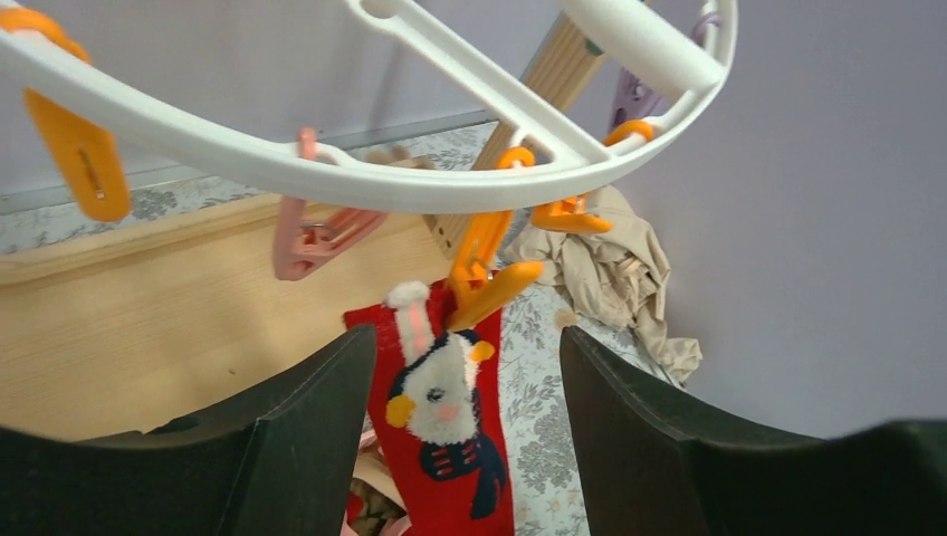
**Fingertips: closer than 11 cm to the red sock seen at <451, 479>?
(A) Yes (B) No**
A

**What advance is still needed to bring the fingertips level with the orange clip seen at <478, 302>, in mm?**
15 mm

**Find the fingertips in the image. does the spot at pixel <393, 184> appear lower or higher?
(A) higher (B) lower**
A

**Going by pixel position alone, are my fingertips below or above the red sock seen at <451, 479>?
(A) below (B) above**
B

